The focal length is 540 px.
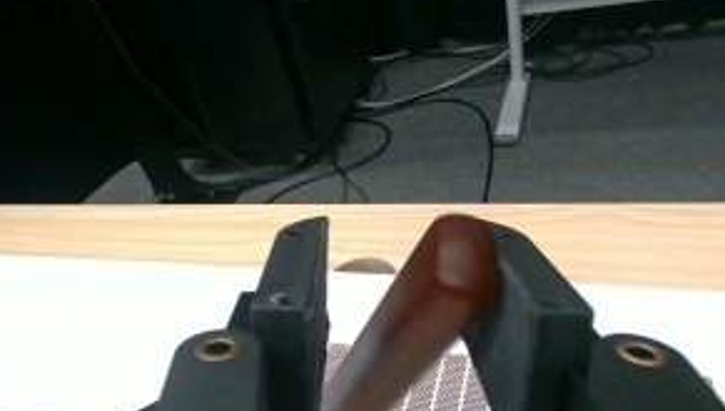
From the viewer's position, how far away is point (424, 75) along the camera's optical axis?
2.056m

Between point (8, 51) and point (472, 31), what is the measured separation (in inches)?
60.44

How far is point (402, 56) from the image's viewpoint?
223.9cm

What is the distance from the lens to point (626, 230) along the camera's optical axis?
33.9cm

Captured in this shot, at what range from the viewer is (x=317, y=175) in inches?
66.44

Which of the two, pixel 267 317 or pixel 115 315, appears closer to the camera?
pixel 267 317

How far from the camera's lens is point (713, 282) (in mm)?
295

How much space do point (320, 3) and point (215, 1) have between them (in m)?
0.346

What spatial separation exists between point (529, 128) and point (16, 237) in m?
1.443

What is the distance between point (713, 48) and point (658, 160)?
63.9 cm

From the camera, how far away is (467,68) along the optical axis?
6.658 feet

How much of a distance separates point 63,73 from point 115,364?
1.273 m

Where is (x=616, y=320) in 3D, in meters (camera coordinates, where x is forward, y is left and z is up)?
(0.265, -0.123, -0.056)

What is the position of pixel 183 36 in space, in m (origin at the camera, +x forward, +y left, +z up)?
(1.420, 0.473, 0.446)

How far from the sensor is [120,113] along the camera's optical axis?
144.5 centimetres

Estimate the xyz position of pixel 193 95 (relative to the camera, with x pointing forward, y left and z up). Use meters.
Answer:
(1.524, 0.480, 0.310)

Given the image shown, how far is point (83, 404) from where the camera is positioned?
0.297m

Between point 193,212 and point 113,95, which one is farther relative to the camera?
point 113,95

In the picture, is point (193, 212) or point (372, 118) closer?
point (193, 212)

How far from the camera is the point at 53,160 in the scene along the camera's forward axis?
1.328 metres

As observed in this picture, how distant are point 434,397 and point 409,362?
176mm

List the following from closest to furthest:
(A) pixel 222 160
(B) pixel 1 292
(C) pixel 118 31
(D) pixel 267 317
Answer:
1. (D) pixel 267 317
2. (B) pixel 1 292
3. (C) pixel 118 31
4. (A) pixel 222 160

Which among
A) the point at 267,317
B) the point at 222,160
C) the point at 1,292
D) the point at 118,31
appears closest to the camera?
the point at 267,317
